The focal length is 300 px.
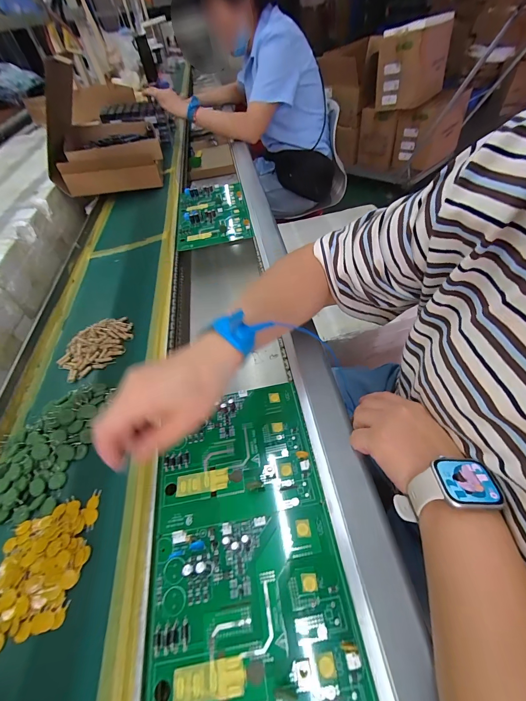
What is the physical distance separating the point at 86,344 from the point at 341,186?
1.169 metres

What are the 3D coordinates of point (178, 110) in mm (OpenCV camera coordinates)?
(-256, -729, 905)

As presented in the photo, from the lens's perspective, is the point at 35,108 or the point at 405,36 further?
the point at 405,36

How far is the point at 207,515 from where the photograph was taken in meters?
0.288

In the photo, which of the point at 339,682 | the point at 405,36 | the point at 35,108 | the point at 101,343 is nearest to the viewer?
the point at 339,682

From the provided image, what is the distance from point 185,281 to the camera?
0.615 m

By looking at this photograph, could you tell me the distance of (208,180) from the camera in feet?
3.561

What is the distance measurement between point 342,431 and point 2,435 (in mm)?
397

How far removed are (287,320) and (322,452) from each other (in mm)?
152

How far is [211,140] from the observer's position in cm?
126.9

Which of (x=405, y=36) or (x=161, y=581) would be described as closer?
(x=161, y=581)

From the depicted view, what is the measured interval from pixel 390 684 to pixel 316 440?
0.584ft

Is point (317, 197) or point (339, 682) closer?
point (339, 682)

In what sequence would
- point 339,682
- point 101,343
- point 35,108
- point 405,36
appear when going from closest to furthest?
point 339,682 → point 101,343 → point 35,108 → point 405,36

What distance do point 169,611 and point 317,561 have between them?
5.02 inches

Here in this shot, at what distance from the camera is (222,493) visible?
298 millimetres

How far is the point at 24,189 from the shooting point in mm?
706

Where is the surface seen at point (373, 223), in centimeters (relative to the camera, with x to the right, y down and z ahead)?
(11.4, -13.1, 30.9)

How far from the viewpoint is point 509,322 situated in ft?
0.683

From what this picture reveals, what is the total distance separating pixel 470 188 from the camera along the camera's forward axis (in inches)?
8.55

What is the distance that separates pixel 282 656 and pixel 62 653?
0.172m

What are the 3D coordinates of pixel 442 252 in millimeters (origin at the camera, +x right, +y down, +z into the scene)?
(150, -82, 249)

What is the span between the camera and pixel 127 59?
1.450m
